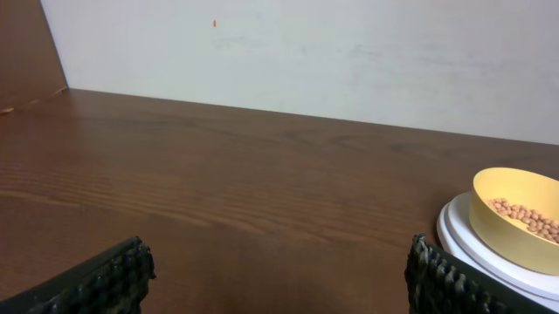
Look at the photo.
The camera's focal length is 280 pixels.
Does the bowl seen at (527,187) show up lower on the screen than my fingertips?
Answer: No.
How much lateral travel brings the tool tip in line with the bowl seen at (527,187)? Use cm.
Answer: The horizontal offset in the image from the tool tip to the bowl seen at (527,187) is 27.4 centimeters to the right.
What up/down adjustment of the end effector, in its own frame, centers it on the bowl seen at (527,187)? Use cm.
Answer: The up/down move of the end effector in its own frame that lines it up with the bowl seen at (527,187) is 9.7 centimeters down.
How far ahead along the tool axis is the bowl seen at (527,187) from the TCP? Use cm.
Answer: Depth-wise, along the approach, the bowl seen at (527,187) lies in front of the fingers by 19.7 centimeters.
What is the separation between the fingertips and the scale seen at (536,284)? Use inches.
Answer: The distance separating the scale seen at (536,284) from the fingertips is 11.1 inches.
